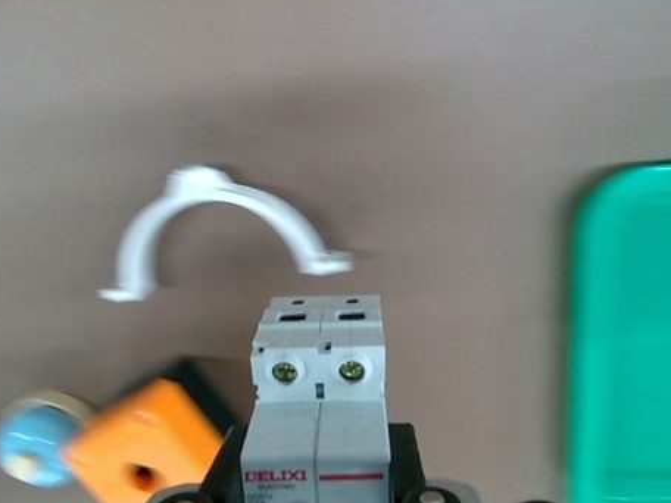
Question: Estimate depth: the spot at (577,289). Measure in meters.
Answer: around 0.325 m

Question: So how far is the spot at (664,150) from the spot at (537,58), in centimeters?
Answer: around 8.9 cm

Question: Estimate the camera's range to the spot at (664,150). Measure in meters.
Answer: around 0.308 m

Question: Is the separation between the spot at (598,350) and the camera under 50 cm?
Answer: yes

